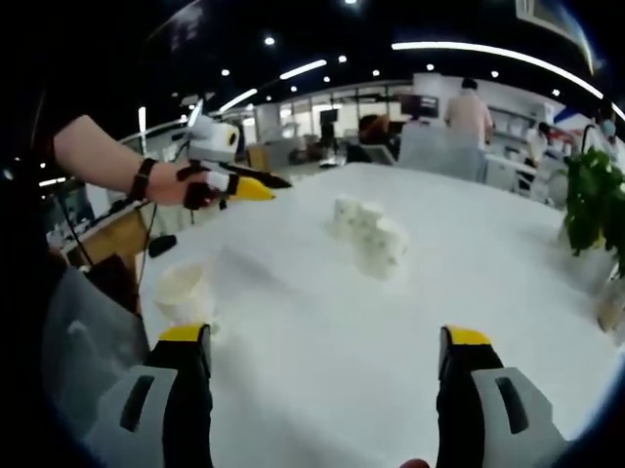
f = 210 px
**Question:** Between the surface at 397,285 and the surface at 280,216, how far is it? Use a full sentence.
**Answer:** Between the surface at 280,216 and the surface at 397,285, the distance is 37.2 cm.

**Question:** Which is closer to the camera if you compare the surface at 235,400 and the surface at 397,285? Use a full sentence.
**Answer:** In the depth comparison of the surface at 235,400 and the surface at 397,285, the closer one is the surface at 235,400.

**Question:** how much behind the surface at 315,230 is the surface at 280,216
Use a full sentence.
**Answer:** Compared with the surface at 315,230, the surface at 280,216 is farther from the lens by 8.9 cm.

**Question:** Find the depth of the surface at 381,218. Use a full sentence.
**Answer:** The surface at 381,218 has a depth from the camera of 30.5 cm.

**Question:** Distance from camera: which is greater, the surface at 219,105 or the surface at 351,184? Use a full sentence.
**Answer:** Comparing the surface at 219,105 with the surface at 351,184, the object at greater depth is the surface at 219,105.

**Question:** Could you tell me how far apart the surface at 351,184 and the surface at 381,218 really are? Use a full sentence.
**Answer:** The distance from the surface at 351,184 to the surface at 381,218 is 50.0 cm.

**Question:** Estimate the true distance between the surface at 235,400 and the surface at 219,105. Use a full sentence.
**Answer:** The segment joining the surface at 235,400 and the surface at 219,105 has a length of 677.1 cm.

